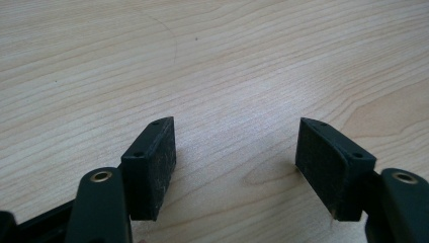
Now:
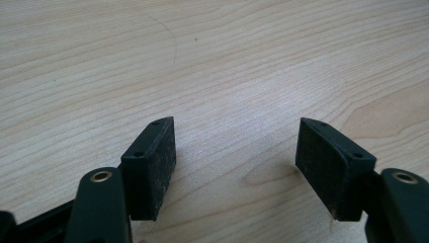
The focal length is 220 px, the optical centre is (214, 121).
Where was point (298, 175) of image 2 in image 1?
[299, 175]
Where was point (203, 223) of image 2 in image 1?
[204, 222]
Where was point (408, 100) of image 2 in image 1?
[411, 98]
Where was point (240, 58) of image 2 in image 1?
[240, 57]
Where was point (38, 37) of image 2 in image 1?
[40, 39]
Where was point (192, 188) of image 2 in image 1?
[193, 188]
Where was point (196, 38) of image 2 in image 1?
[197, 38]
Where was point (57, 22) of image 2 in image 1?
[58, 23]
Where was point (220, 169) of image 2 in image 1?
[220, 169]
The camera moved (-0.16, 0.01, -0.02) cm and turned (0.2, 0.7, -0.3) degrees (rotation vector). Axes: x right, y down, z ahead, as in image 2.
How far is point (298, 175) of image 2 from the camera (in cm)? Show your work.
In image 1: (299, 175)
Lens distortion: small
Corrected for the turn = (299, 175) rotated by (-0.2, -0.7, 0.3) degrees = (296, 176)
Disparity in x = 296 - 298 = -2 px, too small to triangulate
Depth: about 13.9 cm
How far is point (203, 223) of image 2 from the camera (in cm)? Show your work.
In image 1: (204, 222)
Lens distortion: small
Corrected for the turn = (204, 222) rotated by (-0.2, -0.7, 0.3) degrees = (201, 223)
Disparity in x = 201 - 203 = -2 px, too small to triangulate
Depth: about 11.8 cm
